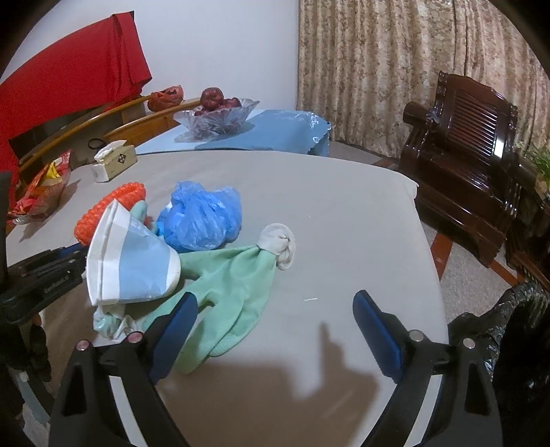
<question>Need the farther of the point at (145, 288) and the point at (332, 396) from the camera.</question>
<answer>the point at (145, 288)</answer>
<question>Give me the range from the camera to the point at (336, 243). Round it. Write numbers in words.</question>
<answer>twenty-two centimetres</answer>
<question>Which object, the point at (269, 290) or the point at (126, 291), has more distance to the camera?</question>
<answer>the point at (269, 290)</answer>
